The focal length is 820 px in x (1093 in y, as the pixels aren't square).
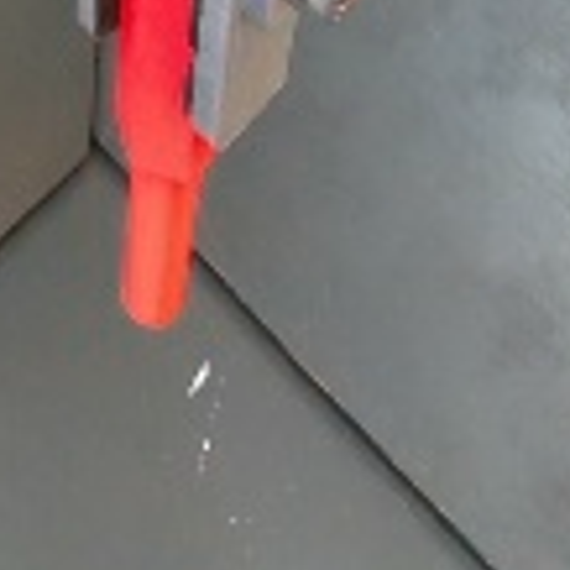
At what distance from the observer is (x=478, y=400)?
40.3cm

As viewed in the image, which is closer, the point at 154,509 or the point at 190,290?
the point at 154,509

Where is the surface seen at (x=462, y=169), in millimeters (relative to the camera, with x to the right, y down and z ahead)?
(80, -40, 397)

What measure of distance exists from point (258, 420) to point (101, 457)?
0.261 ft

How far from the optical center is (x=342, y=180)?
16.40 inches

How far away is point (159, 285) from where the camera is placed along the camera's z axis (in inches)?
7.06

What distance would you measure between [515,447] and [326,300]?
0.098 m

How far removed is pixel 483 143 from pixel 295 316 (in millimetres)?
110

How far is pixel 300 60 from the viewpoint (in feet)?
1.374

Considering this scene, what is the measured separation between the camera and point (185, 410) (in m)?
0.412

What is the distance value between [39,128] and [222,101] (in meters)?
0.334

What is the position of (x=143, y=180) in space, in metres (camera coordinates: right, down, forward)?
(-0.028, -0.016, 0.163)

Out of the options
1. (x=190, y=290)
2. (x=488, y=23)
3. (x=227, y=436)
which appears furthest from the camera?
(x=190, y=290)

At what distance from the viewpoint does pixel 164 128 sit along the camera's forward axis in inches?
5.84

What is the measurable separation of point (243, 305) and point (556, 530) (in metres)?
0.165

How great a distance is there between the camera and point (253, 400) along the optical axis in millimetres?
422

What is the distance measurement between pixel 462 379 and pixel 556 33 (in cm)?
12.3

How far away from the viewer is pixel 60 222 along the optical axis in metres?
0.444

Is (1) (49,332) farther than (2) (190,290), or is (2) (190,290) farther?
(2) (190,290)

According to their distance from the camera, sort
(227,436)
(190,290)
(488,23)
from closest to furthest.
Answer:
(488,23)
(227,436)
(190,290)

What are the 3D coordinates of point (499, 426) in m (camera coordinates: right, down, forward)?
(0.095, 0.047, 0.400)

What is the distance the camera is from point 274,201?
0.430 m
